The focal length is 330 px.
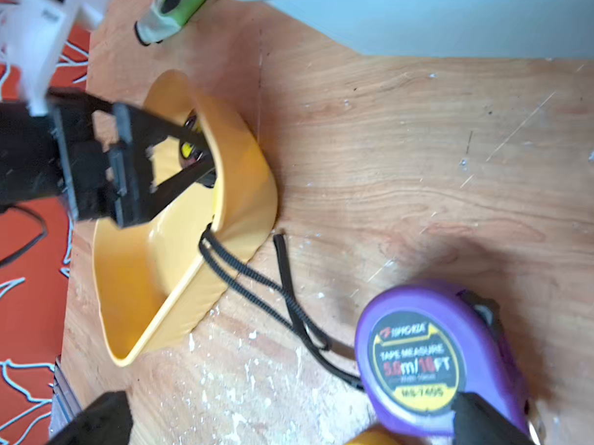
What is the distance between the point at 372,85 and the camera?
0.21m

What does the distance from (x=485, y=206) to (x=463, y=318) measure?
0.193 feet

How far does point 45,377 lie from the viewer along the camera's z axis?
27.59 inches

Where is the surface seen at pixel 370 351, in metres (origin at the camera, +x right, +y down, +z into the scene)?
(0.037, 0.062, 0.167)

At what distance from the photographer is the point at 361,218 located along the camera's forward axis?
21.5 cm

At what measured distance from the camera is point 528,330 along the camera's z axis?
0.497 ft

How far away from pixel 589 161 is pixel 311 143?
0.16 metres

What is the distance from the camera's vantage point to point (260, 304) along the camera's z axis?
248mm

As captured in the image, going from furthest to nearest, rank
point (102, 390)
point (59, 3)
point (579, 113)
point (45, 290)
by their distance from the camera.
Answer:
point (45, 290)
point (102, 390)
point (59, 3)
point (579, 113)

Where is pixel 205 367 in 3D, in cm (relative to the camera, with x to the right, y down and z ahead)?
(-9.0, 13.5, 32.4)

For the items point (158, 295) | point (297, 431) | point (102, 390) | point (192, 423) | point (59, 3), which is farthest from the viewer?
point (102, 390)

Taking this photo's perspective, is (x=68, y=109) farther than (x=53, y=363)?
No

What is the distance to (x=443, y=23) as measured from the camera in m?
0.13

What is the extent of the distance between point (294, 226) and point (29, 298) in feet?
2.28

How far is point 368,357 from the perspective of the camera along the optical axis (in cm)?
16.7

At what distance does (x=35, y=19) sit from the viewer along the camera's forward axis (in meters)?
0.19

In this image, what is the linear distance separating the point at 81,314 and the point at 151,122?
542 millimetres

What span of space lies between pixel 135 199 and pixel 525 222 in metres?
0.21

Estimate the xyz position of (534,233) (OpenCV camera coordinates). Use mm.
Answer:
(110, 5, 152)

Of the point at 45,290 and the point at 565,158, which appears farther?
the point at 45,290

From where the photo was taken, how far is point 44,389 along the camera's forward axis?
704 mm

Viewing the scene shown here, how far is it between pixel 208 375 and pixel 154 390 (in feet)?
0.40

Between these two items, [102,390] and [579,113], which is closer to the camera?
[579,113]
